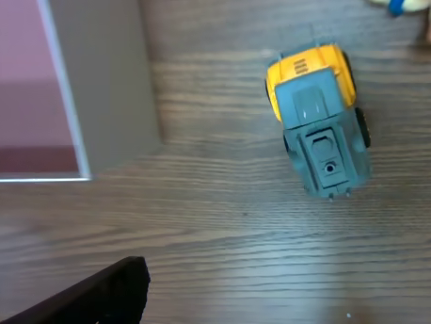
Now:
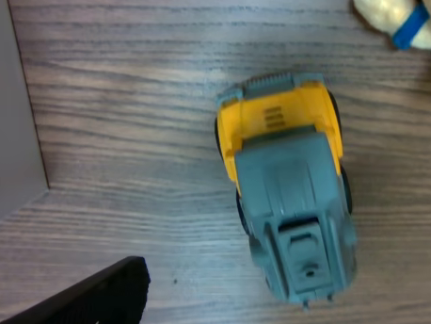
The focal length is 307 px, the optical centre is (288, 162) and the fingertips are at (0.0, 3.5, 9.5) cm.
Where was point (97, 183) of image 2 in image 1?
[192, 138]
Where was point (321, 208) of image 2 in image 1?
[333, 120]
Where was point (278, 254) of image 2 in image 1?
[306, 155]
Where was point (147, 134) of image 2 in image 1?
[223, 99]
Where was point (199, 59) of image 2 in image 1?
[255, 43]
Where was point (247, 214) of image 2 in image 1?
[285, 131]
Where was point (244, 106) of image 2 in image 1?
[281, 63]
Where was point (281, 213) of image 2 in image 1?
[306, 124]
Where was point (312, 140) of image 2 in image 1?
[323, 73]
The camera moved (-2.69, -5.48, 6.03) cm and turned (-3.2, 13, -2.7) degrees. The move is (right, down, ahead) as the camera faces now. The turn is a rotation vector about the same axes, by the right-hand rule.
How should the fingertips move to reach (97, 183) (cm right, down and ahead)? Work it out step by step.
In image 1: (192, 138)
Lens distortion: small
With the camera's turn undone = (192, 138) rotated by (3.2, -13, 2.7) degrees = (109, 110)
Shift in y = 110 - 183 = -73 px
Pixels from centre = 110 - 162 = -52 px
Depth = (focal length * move down - pixels from centre * move ahead) / shift = (307 * (-5.48) - (-52) * 6.03) / (-73) = (-1682.36 - (-313.56)) / (-73) = -1368.8 / (-73) = 18.8 cm
Right of the camera = (x - centre x) * depth / focal length = (97 - 288) * 18.8 / 307 = -11.7 cm
Down from the camera = (y - centre y) * depth / focal length = (183 - 162) * 18.8 / 307 = 1.3 cm
From the fingertips = (right, down, depth) - fingertips = (-11.7, 1.3, 18.8) - (0.0, 3.5, 9.5) = (-11.7, -2.2, 9.3) cm
Would the fingertips close on that exact spot? no
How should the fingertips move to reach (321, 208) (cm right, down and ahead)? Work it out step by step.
In image 1: (333, 120)
Lens distortion: small
With the camera's turn undone = (333, 120) rotated by (3.2, -13, 2.7) degrees = (265, 103)
Shift in y = 103 - 208 = -105 px
Pixels from centre = 103 - 162 = -59 px
Depth = (focal length * move down - pixels from centre * move ahead) / shift = (307 * (-5.48) - (-59) * 6.03) / (-105) = (-1682.36 - (-355.77)) / (-105) = -1326.59 / (-105) = 12.6 cm
Right of the camera = (x - centre x) * depth / focal length = (321 - 288) * 12.6 / 307 = 1.4 cm
Down from the camera = (y - centre y) * depth / focal length = (208 - 162) * 12.6 / 307 = 1.9 cm
From the fingertips = (right, down, depth) - fingertips = (1.4, 1.9, 12.6) - (0.0, 3.5, 9.5) = (1.4, -1.6, 3.1) cm
Would the fingertips close on that exact spot? no
